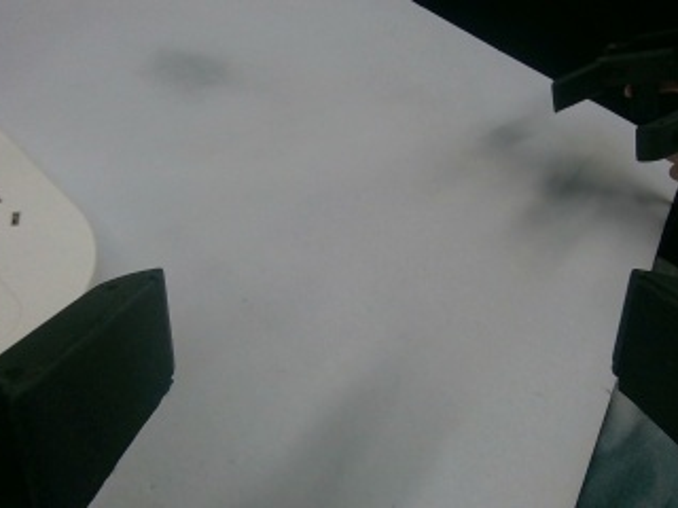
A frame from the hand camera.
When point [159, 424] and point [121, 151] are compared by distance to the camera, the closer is point [159, 424].
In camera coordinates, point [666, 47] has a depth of 30.9 cm.
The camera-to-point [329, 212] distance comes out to 27.7 cm.
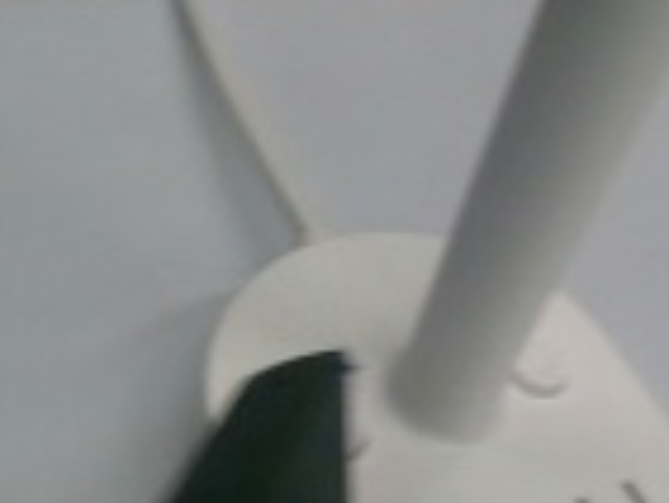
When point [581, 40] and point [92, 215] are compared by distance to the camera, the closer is point [581, 40].
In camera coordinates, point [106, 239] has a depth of 27.4 cm.
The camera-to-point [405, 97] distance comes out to 34.2 cm.
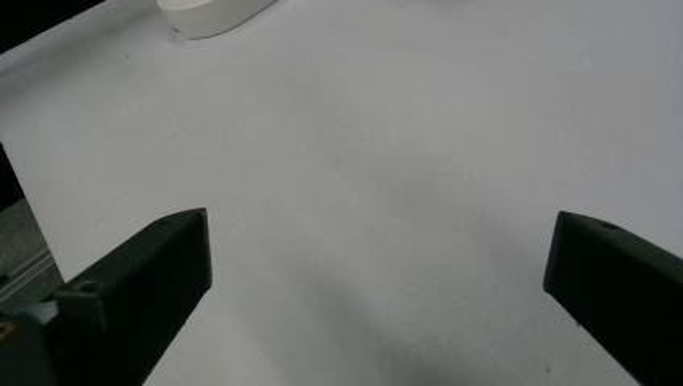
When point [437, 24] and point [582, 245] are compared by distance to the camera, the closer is point [582, 245].
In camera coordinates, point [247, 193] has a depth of 20.3 cm.
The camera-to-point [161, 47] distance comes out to 34.1 cm.
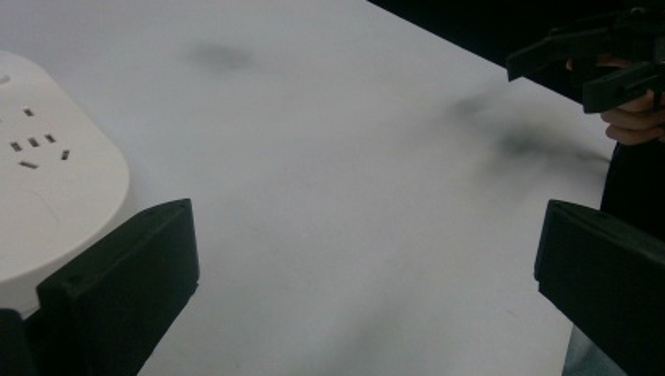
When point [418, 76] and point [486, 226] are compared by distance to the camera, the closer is point [486, 226].
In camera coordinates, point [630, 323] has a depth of 6.5 cm.
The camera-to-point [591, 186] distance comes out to 33.5 cm.
